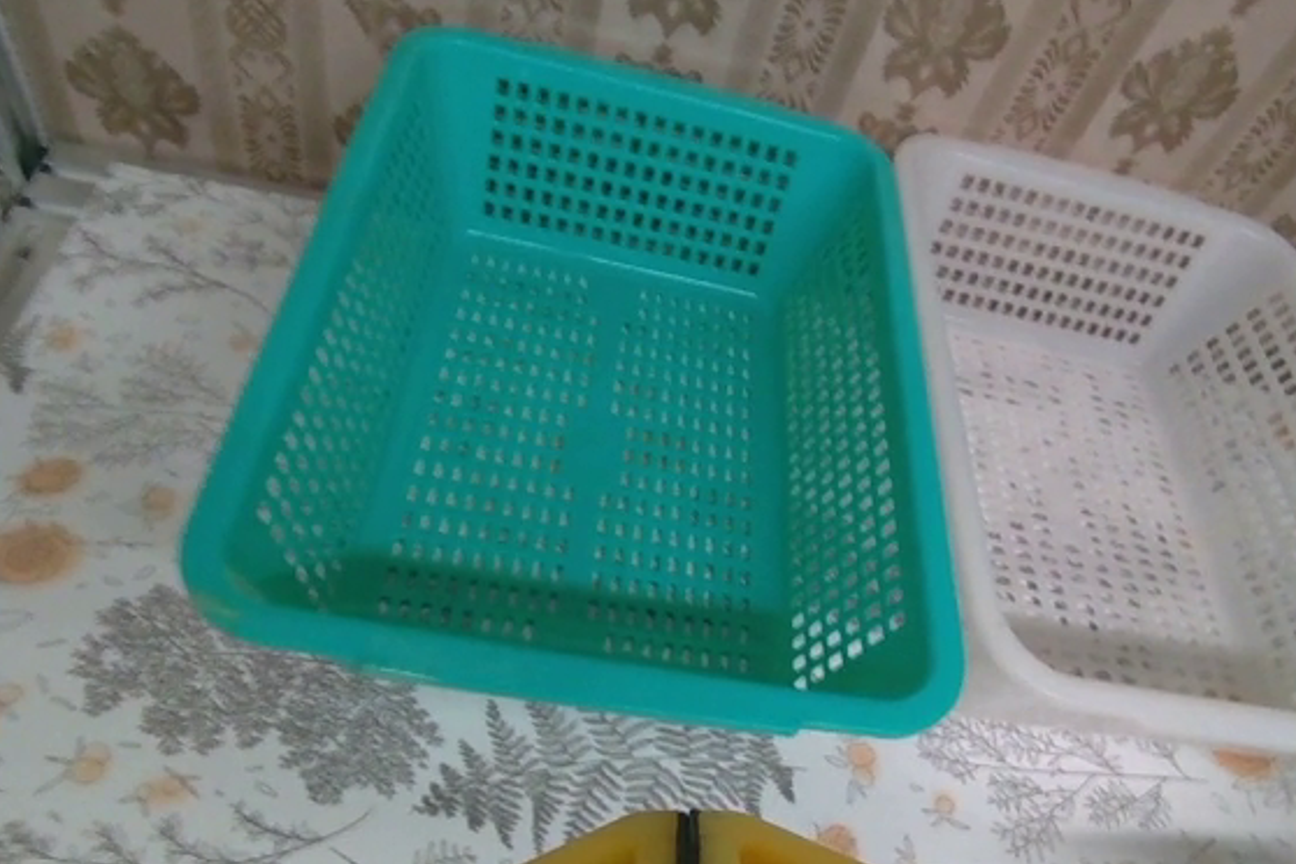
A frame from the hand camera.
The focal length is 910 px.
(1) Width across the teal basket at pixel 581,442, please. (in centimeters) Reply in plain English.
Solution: About 26.0 cm.
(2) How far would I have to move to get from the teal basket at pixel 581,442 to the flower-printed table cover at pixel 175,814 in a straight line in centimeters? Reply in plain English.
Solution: Straight line: 24.2 cm.
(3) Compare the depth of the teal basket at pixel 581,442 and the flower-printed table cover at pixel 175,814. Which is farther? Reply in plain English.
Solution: The teal basket, by depth.
